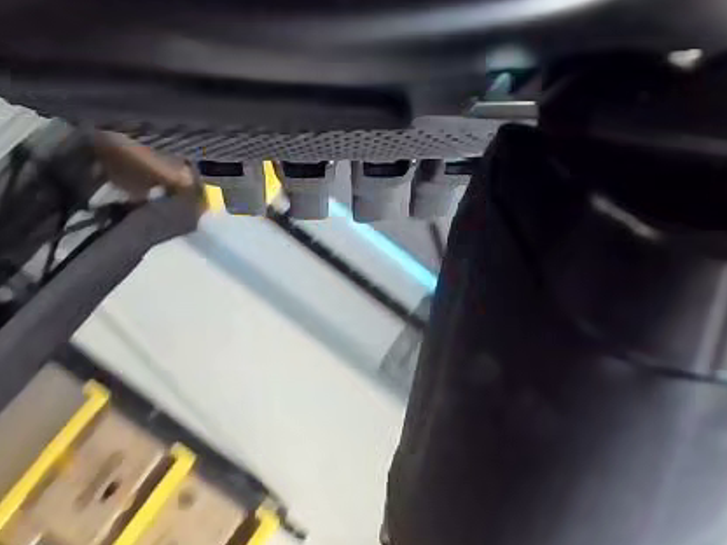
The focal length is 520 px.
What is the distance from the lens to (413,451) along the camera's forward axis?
72 mm

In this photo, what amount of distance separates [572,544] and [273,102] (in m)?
0.056

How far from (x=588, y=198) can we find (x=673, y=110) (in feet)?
0.050

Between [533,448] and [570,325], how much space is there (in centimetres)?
1.4

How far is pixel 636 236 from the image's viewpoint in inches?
1.75

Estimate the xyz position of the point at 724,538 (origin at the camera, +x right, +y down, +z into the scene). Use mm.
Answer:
(34, 25, 51)

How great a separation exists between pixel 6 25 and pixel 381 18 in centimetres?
3.7

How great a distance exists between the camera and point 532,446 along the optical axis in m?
0.053

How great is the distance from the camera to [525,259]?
51 millimetres

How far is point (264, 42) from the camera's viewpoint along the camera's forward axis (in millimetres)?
50

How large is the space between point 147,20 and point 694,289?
5.4 cm

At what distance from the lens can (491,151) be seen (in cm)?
5.9

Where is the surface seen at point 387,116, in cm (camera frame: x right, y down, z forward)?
(0.3, -1.9, 6.3)

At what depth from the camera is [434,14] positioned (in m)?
0.047

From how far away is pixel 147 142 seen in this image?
0.249ft

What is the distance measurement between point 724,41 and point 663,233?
0.022m

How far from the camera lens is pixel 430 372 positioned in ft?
0.224

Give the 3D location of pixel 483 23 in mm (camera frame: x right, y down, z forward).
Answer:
(11, -23, 47)
